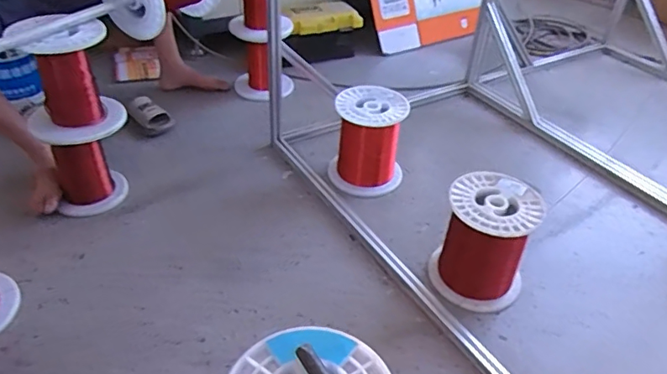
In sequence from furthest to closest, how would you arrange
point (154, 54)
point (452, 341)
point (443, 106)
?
point (154, 54) → point (443, 106) → point (452, 341)

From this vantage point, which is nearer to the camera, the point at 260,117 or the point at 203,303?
the point at 203,303

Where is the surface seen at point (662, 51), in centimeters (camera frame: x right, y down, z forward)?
(132.9, -54.8, 210.5)

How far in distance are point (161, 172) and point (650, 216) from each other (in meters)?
1.36

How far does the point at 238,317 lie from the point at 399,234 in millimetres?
447

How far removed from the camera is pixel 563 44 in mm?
2220

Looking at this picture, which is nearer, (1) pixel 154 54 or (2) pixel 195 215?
(2) pixel 195 215

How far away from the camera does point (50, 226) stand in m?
1.27

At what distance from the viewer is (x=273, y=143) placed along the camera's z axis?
156.1 centimetres

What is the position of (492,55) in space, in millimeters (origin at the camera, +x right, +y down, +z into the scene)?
(571, -471, 1867)

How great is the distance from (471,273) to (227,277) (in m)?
0.55

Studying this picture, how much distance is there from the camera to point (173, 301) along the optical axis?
1.12 m

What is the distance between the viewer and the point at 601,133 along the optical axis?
171.4 centimetres

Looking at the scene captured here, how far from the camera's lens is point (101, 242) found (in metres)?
1.25

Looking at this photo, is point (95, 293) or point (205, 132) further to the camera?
point (205, 132)

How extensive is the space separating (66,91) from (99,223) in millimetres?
326

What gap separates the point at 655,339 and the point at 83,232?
1.33 m

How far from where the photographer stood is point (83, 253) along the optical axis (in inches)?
48.06

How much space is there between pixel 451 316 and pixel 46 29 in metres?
1.06

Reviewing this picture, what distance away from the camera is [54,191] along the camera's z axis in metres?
1.36

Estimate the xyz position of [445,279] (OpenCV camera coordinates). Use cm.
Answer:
(25.4, 21.0, 117.9)

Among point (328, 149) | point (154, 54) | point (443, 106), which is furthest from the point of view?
point (154, 54)

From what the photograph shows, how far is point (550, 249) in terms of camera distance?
129.8 cm
